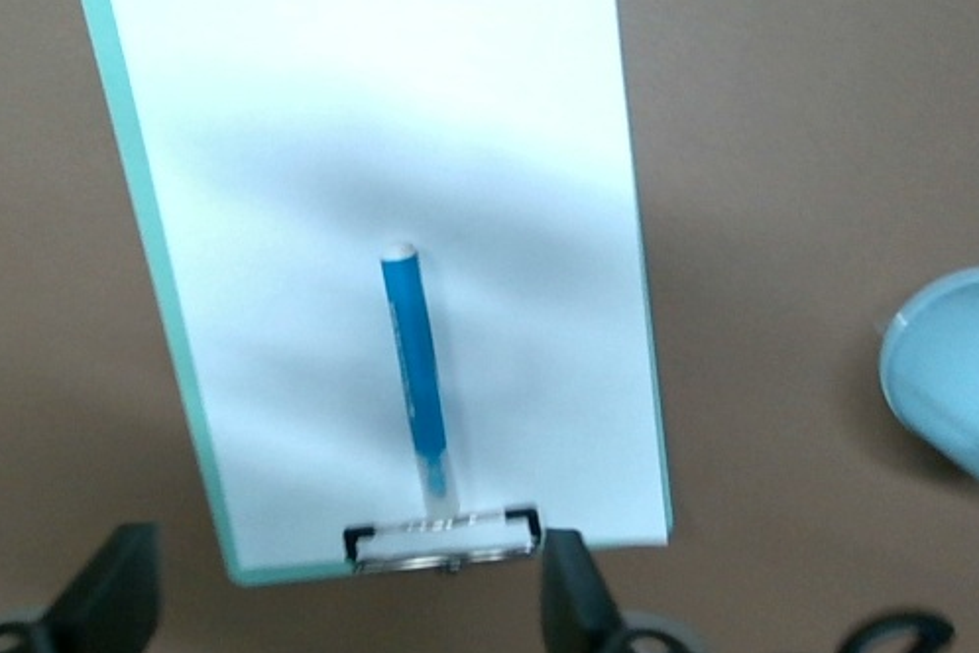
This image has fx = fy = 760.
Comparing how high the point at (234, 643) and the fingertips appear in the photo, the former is lower.
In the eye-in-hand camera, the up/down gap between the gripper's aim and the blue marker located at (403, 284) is 0.037m up.
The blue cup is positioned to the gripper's right.
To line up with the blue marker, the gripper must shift right.
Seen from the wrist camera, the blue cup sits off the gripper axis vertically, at 0.019m up.
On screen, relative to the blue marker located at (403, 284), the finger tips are lower.
